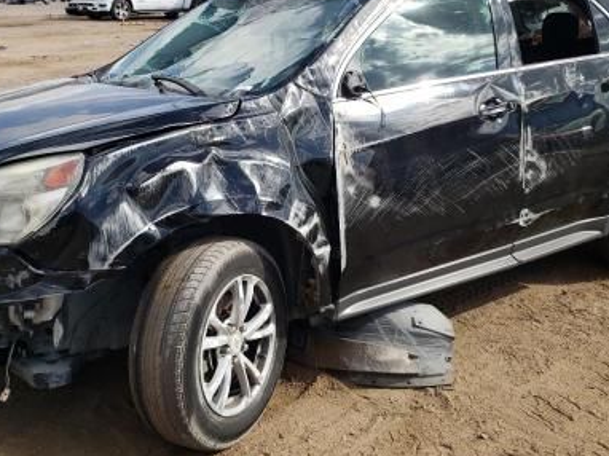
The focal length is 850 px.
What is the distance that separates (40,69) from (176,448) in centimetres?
1261

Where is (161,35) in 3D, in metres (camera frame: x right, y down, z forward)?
(-0.80, -1.08, 4.68)

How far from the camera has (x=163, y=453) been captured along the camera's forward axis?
10.8ft

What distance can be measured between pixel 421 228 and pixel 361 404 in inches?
31.8

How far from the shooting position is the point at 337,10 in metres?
3.85

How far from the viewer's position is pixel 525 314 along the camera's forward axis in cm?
462

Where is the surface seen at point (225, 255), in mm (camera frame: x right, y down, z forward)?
(-290, 102, 3118)

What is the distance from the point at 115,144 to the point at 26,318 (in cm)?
68

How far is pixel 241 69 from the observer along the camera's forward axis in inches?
147

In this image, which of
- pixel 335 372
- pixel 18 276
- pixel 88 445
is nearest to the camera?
pixel 18 276

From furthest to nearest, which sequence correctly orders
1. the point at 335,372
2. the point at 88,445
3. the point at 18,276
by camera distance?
1. the point at 335,372
2. the point at 88,445
3. the point at 18,276

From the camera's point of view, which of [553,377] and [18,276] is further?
[553,377]

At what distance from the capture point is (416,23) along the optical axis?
3.96 metres

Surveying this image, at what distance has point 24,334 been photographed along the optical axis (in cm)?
288

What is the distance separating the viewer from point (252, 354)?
3.39 metres

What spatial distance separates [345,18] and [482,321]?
5.83 ft

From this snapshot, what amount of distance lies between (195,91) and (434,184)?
114 centimetres

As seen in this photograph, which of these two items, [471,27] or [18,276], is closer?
[18,276]

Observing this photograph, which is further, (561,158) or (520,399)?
(561,158)

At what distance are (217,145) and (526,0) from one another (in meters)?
2.20

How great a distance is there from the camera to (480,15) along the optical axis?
422cm

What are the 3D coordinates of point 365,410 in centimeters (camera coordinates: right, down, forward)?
(25, 76, 363)

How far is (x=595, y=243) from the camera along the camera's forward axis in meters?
5.14
